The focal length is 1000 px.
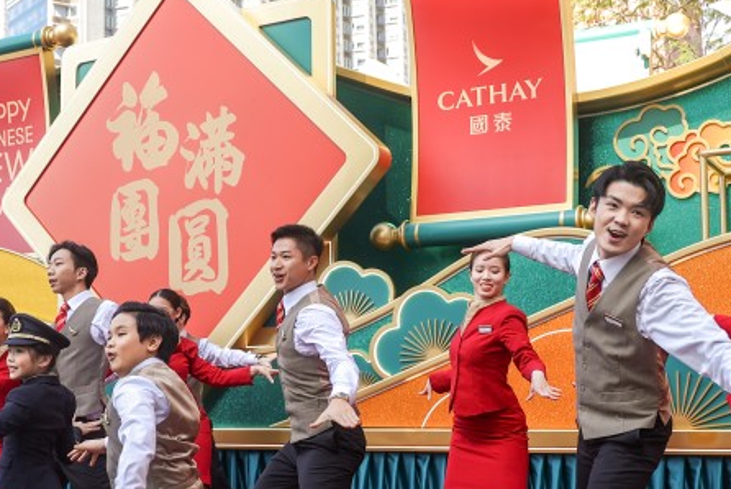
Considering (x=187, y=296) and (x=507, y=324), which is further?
(x=187, y=296)

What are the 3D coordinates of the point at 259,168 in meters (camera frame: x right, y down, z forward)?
(-0.72, -0.51, 6.89)

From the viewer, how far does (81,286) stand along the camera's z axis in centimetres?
541

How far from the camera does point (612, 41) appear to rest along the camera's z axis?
34.6ft

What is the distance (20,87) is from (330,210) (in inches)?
160

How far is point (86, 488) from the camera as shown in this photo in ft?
15.6

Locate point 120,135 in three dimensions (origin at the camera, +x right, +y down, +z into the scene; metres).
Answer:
(-1.84, -0.81, 7.59)

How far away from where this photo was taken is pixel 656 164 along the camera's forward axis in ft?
22.5

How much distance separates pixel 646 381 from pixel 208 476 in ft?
9.04

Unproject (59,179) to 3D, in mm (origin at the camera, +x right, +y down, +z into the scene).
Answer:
(-2368, -494, 7822)

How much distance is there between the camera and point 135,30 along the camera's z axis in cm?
768

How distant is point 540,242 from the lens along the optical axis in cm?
383

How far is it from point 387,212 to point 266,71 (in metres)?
1.38

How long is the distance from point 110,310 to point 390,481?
72.8 inches

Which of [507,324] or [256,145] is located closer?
[507,324]

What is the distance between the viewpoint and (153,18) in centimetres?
760

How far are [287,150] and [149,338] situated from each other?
394 centimetres

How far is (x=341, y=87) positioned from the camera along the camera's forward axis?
24.8 feet

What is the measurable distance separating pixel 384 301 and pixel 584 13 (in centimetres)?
859

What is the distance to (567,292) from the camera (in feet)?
20.0
